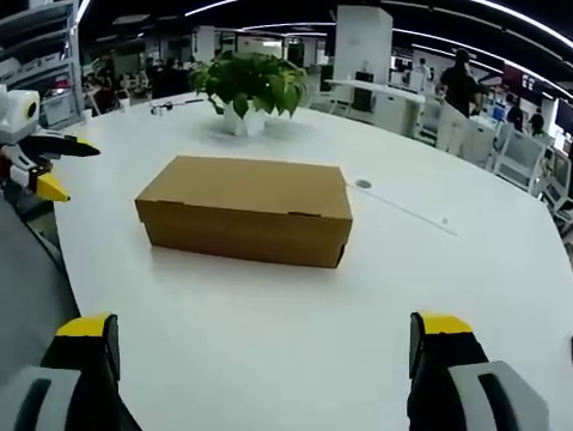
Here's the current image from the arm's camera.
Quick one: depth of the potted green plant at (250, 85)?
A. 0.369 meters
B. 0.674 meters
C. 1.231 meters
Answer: B. 0.674 meters
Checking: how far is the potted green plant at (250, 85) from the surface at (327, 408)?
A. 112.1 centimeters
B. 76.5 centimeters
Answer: B. 76.5 centimeters
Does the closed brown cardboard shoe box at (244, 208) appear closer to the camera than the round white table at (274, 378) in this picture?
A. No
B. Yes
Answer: A. No
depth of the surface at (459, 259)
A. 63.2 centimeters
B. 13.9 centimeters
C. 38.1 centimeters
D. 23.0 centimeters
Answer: C. 38.1 centimeters
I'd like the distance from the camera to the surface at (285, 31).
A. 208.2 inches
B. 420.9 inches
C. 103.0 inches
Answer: A. 208.2 inches
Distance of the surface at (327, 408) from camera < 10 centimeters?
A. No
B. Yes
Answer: A. No
